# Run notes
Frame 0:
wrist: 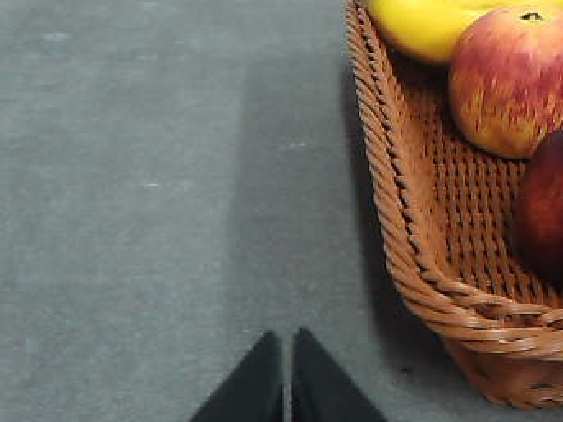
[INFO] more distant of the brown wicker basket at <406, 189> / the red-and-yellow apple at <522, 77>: The red-and-yellow apple
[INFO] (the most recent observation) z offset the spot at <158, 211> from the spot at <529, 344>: 14.5 cm
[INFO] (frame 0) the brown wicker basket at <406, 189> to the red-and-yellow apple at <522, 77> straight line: 11.5 cm
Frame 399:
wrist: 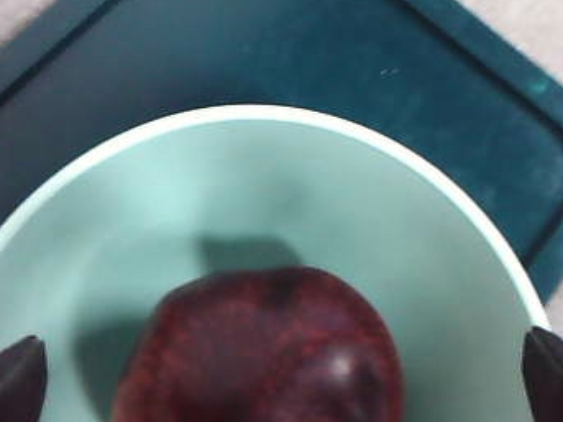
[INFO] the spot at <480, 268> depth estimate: 16.3 cm
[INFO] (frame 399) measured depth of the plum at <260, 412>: 13.9 cm
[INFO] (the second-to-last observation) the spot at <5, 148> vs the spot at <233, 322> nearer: The spot at <233, 322>
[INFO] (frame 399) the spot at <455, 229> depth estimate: 16.5 cm
